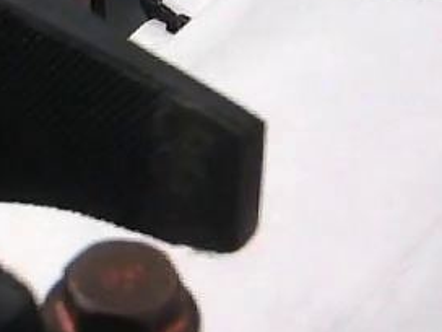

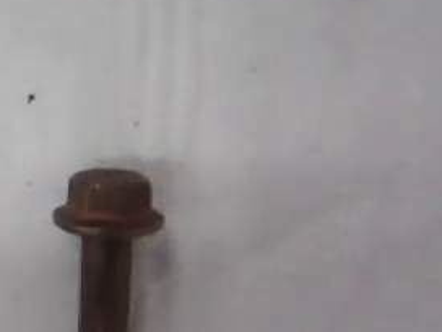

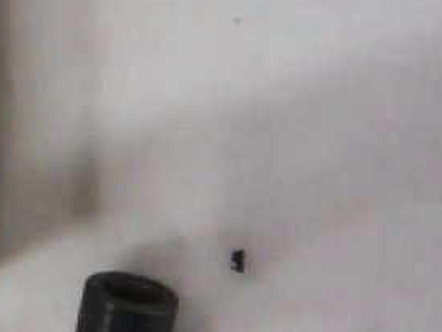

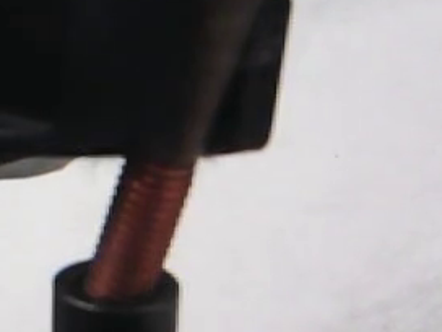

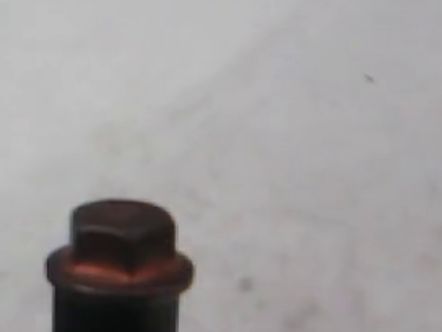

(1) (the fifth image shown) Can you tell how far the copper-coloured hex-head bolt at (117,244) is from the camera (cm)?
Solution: 10.5cm.
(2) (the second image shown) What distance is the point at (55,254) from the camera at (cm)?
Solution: 14.8cm.
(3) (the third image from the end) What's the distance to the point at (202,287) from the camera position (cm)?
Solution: 15.2cm.
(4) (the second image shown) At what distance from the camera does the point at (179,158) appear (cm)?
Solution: 15.0cm.
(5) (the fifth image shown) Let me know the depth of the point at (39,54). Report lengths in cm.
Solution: 49.6cm.
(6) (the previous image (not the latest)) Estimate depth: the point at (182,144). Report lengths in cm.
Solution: 9.1cm.
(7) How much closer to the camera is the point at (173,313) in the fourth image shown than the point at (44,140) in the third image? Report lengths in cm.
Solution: 4.4cm.
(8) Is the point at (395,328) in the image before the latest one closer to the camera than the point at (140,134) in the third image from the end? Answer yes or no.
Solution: No.
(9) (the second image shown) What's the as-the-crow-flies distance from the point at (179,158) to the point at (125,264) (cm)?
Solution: 2.3cm.
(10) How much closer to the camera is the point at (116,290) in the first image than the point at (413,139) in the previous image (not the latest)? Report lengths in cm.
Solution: 46.7cm.
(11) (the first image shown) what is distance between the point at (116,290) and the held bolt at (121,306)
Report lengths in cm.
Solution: 0.3cm.
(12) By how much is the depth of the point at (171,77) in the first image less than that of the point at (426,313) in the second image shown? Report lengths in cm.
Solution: 5.6cm.
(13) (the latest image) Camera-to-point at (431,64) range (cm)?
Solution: 43.7cm.
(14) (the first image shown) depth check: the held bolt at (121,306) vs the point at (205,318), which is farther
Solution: The point at (205,318).
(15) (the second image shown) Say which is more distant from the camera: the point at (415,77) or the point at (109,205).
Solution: The point at (415,77).
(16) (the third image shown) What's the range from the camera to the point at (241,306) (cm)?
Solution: 15.1cm.
